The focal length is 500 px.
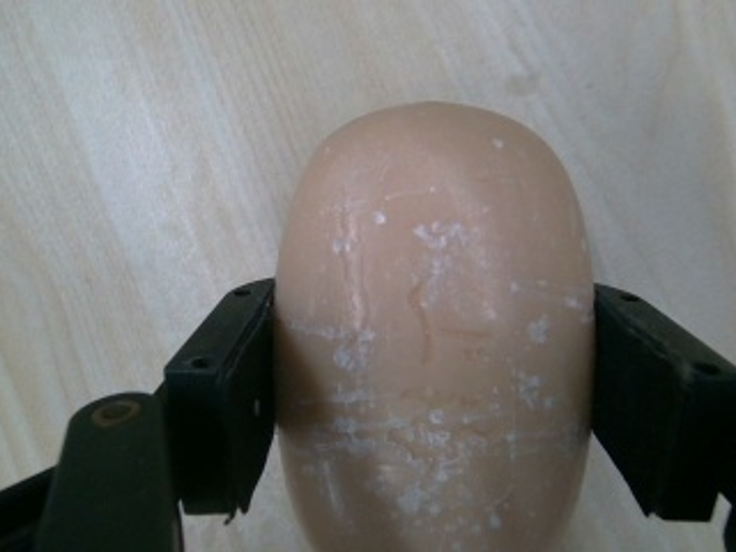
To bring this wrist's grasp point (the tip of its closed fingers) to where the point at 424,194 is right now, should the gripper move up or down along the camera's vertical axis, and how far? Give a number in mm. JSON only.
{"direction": "up", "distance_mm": 20}

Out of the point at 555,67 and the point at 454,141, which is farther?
the point at 555,67

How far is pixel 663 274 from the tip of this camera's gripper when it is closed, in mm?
63

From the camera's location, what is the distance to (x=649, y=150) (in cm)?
12.1

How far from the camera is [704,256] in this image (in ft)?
0.40

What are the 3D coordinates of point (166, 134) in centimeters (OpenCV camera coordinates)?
(-5.1, -3.6, 12.7)

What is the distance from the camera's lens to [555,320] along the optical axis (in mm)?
71

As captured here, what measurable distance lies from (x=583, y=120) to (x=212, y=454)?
0.366 feet

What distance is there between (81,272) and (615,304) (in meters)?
0.12

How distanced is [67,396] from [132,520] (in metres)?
0.09

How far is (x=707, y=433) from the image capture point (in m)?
0.06

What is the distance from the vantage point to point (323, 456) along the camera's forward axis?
0.07 m

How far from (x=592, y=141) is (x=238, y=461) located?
108 millimetres

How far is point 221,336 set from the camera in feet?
0.24

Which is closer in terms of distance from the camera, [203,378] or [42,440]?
[203,378]

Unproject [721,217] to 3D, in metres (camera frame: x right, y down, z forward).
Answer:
(0.087, -0.014, 0.121)

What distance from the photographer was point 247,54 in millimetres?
126

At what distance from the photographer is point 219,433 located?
66 mm

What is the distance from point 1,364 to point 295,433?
0.320ft

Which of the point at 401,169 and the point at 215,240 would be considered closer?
the point at 401,169

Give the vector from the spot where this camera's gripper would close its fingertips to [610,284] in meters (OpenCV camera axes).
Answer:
(0.049, -0.007, 0.010)

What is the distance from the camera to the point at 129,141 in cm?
12.8

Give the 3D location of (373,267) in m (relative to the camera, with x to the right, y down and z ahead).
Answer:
(0.001, -0.001, 0.069)

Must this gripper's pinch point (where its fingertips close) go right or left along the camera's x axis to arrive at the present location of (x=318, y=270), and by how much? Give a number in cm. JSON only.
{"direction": "left", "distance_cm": 1.8}
